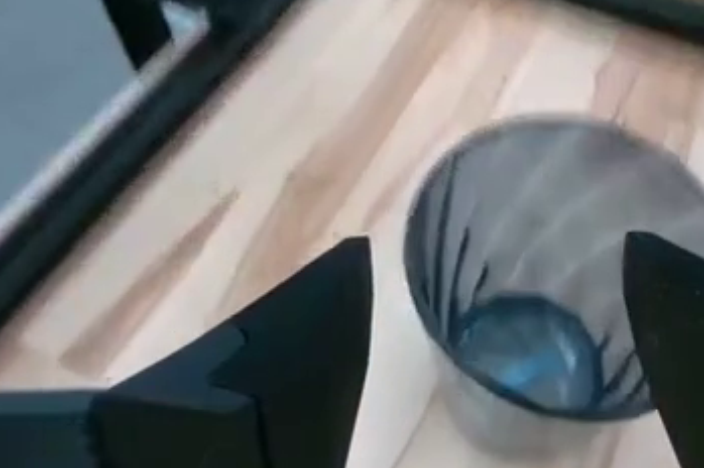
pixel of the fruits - Fruits not found.
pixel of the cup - <561, 283>
